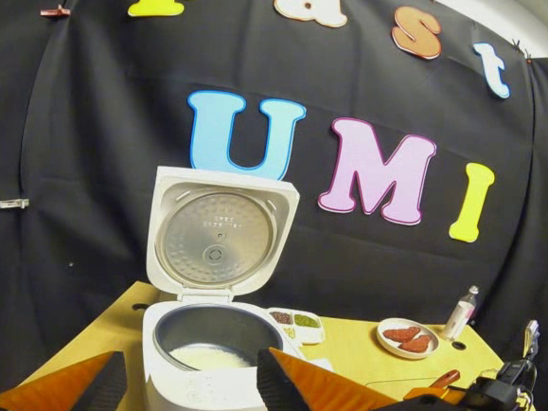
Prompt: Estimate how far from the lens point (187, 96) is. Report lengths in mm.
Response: 775

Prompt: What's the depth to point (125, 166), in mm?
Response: 781

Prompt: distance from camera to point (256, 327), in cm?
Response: 49.8

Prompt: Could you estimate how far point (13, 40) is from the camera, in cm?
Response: 49.2

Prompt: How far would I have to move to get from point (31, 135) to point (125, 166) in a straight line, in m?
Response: 0.328

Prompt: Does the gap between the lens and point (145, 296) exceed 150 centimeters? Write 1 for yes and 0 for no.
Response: 0

